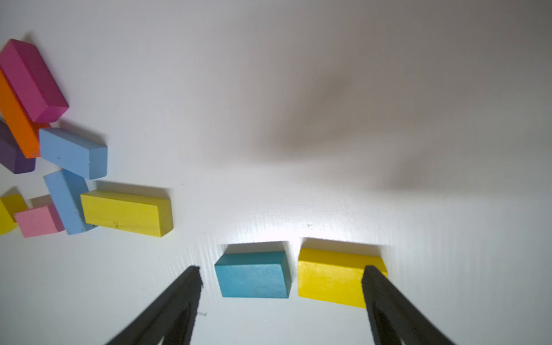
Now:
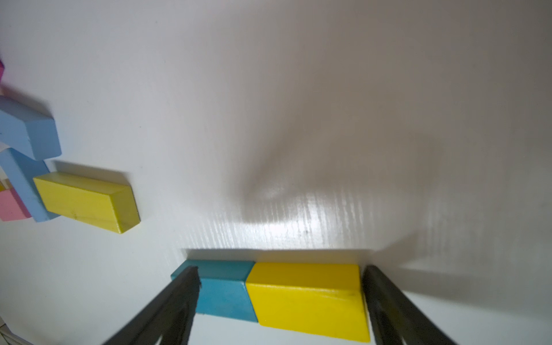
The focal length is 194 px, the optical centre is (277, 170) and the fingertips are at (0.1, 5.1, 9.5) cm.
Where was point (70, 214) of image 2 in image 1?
[111, 224]
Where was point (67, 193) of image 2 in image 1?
[114, 206]
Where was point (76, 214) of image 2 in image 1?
[118, 224]
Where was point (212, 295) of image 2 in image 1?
[245, 278]
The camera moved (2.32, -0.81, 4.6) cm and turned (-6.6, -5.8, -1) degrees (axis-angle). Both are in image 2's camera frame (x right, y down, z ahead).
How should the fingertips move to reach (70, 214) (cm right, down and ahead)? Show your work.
In image 1: (111, 224)
Lens distortion: small
With the camera's turn undone = (111, 224) rotated by (6.6, 5.8, 1) degrees = (145, 195)
Parallax in x = 145 - 70 = 75 px
Pixels from centre = 145 - 277 = -132 px
Depth = (focal length * move right - pixels from centre * move ahead) / parallax = (194 * 2.32 - (-132) * 4.6) / 75 = (450.08 - (-607.2)) / 75 = 1057.28 / 75 = 14.1 cm
Right of the camera ≈ -15.2 cm
Down from the camera ≈ 3.0 cm
Offset = (right, down, depth) - fingertips = (-15.2, 3.0, 14.1) - (0.1, 5.1, 9.5) = (-15.3, -2.1, 4.6) cm
Between the fingers? no
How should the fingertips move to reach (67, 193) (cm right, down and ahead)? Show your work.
In image 1: (114, 206)
Lens distortion: small
With the camera's turn undone = (114, 206) rotated by (6.6, 5.8, 1) degrees = (146, 179)
Parallax in x = 146 - 67 = 79 px
Pixels from centre = 146 - 277 = -131 px
Depth = (focal length * move right - pixels from centre * move ahead) / parallax = (194 * 2.32 - (-131) * 4.6) / 79 = (450.08 - (-602.6)) / 79 = 1052.68 / 79 = 13.3 cm
Right of the camera = (x - centre x) * depth / focal length = (67 - 277) * 13.3 / 194 = -14.4 cm
Down from the camera = (y - centre y) * depth / focal length = (193 - 170) * 13.3 / 194 = 1.6 cm
Offset = (right, down, depth) - fingertips = (-14.4, 1.6, 13.3) - (0.1, 5.1, 9.5) = (-14.5, -3.5, 3.8) cm
Between the fingers? no
